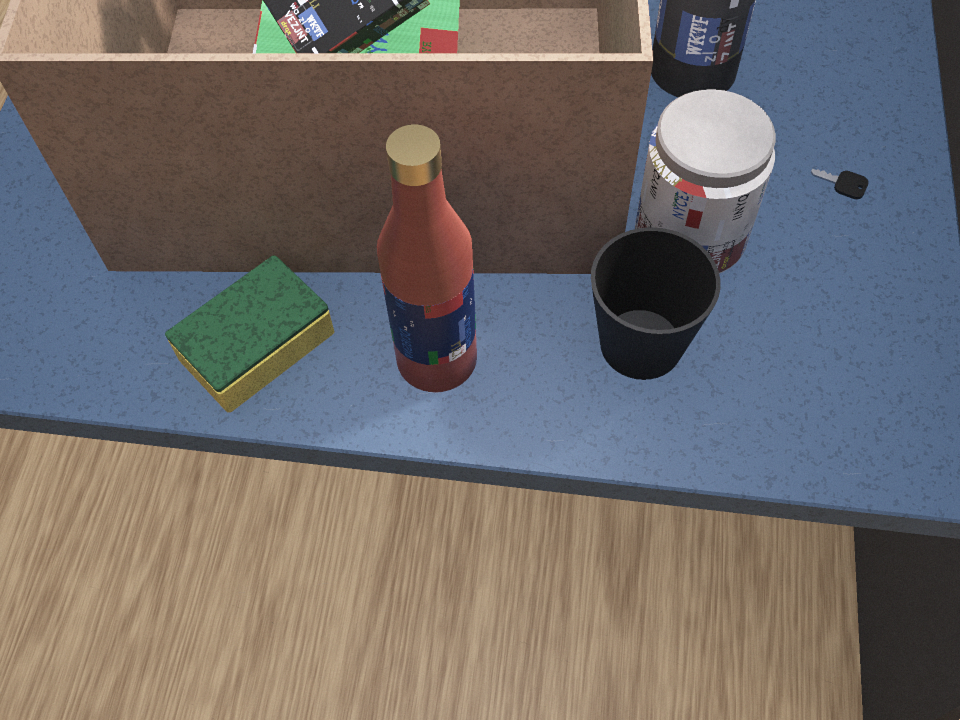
the sponge at <251, 333> depth (from camera) = 29 in
the key at <845, 182> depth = 33 in
the spot at <114, 30> or the jar at <708, 171> farther away = the spot at <114, 30>
depth at the spot at <899, 176> = 33 in
depth separation the spot at <461, 316> to the spot at <236, 263> = 5 in
depth of the cup at <651, 297> = 30 in
the spot at <29, 400> depth estimate = 30 in
more remote of the spot at <264, 46> and the spot at <768, 6> = the spot at <768, 6>
